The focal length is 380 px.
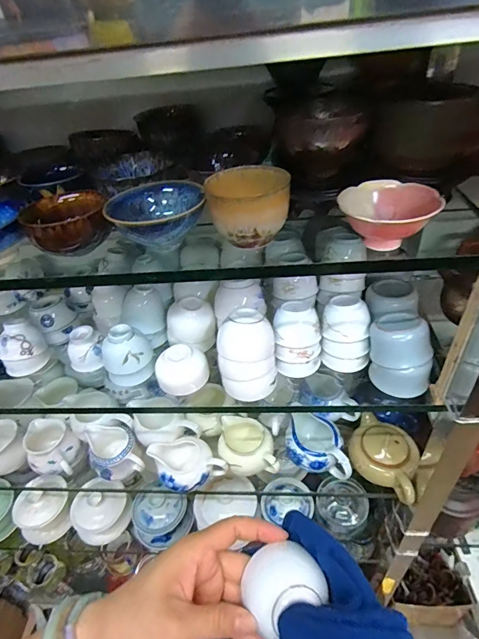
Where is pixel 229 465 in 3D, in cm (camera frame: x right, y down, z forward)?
(-1.5, 20.7, 53.3)

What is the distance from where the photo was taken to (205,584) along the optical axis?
0.287 meters

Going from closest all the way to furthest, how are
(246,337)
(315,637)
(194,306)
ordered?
(315,637)
(246,337)
(194,306)

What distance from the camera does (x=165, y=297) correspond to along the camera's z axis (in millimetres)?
519

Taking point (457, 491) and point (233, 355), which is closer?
point (233, 355)

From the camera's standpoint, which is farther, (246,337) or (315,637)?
(246,337)

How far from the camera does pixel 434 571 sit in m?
0.743

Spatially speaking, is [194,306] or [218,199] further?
[194,306]

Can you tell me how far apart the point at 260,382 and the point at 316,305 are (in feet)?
0.426

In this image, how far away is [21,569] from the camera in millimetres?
935

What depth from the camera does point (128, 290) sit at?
487mm

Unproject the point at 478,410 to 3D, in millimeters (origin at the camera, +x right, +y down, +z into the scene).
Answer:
(216, 82, 339)

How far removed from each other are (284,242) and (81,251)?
0.248 m

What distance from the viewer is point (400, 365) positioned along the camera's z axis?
1.295 ft

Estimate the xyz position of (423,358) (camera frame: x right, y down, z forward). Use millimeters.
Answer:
(188, 40, 384)

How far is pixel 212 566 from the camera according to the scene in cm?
28.5

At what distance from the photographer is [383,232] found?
0.284m

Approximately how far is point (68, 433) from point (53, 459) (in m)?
0.040

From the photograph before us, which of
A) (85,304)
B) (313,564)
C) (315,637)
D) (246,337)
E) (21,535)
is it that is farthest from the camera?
(21,535)

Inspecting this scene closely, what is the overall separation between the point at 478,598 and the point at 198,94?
106.2 centimetres

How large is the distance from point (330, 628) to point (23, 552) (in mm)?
1011

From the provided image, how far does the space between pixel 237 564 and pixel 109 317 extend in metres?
0.336

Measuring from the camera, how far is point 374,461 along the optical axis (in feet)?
1.703
